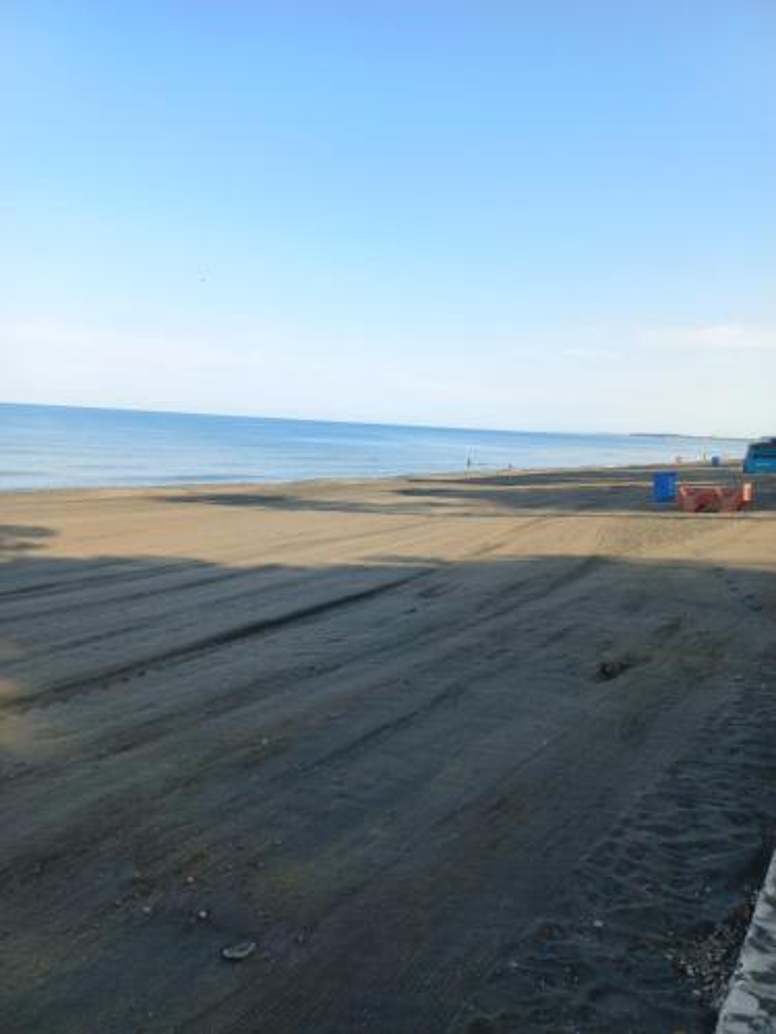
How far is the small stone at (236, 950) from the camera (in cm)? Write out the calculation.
Opposite edges: (221, 957), (256, 947)
True size ≈ 14.4 cm
Size in the image = √((256 − 221)² + (957 − 947)²) = 36 px
Focal length ≈ 760 px
Distance from the camera = focal length × true size / size in the image = 760 × 14.4 / 36 = 304.0 cm
